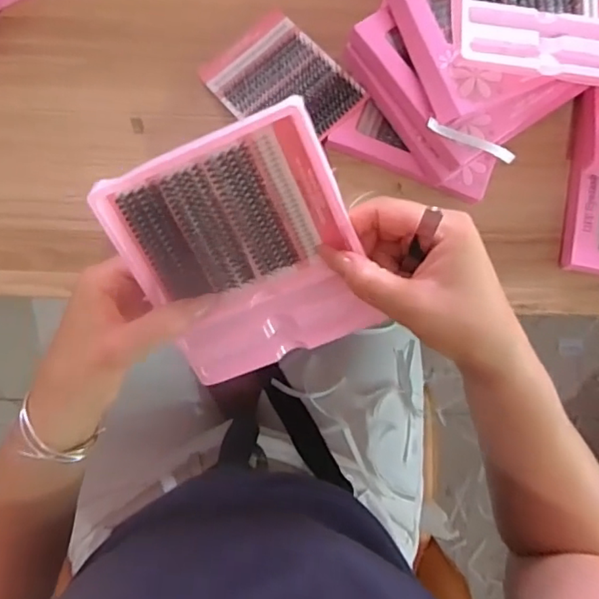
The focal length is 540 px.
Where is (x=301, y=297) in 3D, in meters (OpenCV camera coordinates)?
(0.000, -0.004, 0.352)

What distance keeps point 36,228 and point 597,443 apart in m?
1.328

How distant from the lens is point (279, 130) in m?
0.293

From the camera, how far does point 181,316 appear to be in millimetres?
326

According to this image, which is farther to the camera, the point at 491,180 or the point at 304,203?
the point at 491,180

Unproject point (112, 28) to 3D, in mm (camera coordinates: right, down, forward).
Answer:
(-170, -246, 448)

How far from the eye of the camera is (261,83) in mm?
453

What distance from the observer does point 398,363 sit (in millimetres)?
681

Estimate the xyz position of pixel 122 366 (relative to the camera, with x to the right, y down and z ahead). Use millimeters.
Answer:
(-105, 37, 316)

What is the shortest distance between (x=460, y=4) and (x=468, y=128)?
0.091 meters

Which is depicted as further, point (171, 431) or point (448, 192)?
point (171, 431)

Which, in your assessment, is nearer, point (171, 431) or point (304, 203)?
point (304, 203)

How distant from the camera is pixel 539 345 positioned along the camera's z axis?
4.279ft

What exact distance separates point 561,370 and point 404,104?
42.38 inches

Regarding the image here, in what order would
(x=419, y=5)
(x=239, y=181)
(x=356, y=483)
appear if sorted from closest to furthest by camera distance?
(x=239, y=181) → (x=419, y=5) → (x=356, y=483)

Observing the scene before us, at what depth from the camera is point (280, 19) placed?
459mm

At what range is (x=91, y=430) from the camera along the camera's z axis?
36.5 centimetres

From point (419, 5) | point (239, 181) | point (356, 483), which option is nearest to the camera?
point (239, 181)

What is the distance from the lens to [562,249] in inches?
19.03

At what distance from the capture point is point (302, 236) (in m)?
0.336

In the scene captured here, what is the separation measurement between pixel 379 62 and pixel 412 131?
6.1cm

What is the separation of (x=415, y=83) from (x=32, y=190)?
0.330 metres

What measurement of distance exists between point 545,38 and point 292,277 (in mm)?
266
